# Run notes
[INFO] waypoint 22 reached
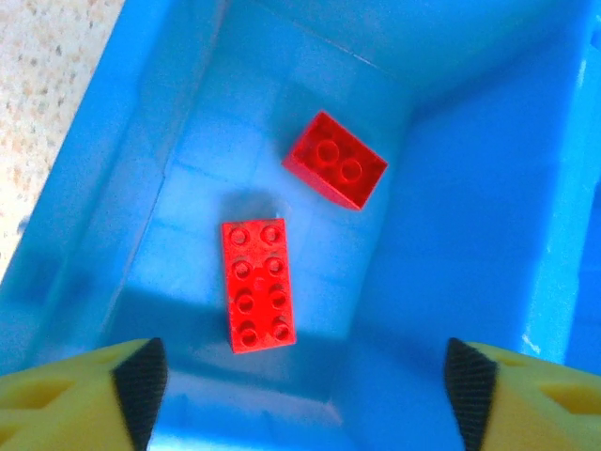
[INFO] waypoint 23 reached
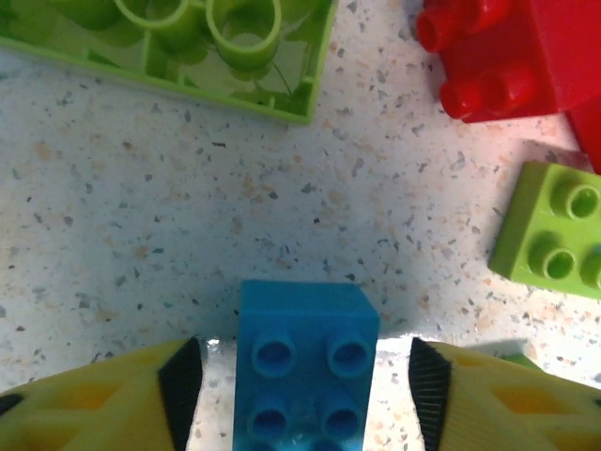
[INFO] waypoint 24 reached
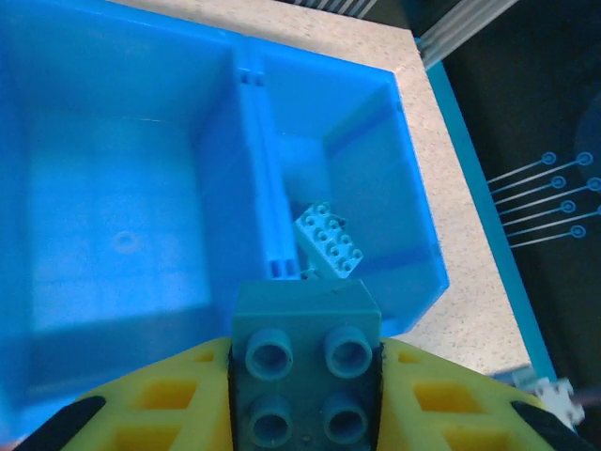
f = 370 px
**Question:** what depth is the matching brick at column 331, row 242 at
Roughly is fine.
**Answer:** 0.31 m

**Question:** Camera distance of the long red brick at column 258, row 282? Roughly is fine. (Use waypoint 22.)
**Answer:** 0.18 m

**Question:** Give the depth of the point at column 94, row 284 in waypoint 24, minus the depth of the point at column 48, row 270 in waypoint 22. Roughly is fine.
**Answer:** 0.18 m

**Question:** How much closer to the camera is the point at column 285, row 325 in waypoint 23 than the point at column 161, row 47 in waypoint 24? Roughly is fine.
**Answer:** 0.17 m

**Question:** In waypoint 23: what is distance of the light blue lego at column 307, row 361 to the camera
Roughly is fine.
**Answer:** 0.08 m

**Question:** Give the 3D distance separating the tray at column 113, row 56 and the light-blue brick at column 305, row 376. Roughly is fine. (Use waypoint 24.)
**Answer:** 0.26 m

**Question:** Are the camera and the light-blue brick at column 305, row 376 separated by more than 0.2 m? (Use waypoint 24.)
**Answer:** no

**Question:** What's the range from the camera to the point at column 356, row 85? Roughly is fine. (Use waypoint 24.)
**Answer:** 0.33 m

